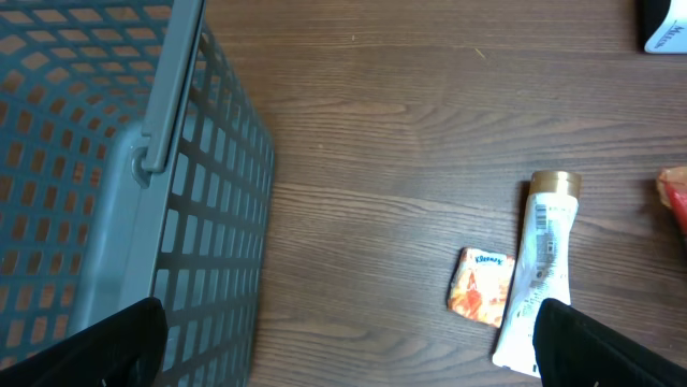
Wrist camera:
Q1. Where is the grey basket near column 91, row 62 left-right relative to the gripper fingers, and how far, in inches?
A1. left 10.8 inches

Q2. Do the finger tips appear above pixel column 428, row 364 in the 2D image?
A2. yes

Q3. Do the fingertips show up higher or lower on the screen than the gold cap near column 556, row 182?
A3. lower

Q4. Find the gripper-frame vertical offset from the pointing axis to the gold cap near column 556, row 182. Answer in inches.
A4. down 2.9 inches

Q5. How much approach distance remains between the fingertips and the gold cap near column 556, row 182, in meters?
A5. 0.257 meters

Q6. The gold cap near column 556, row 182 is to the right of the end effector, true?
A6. yes

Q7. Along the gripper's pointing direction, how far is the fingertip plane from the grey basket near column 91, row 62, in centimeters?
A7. 32.5 centimeters

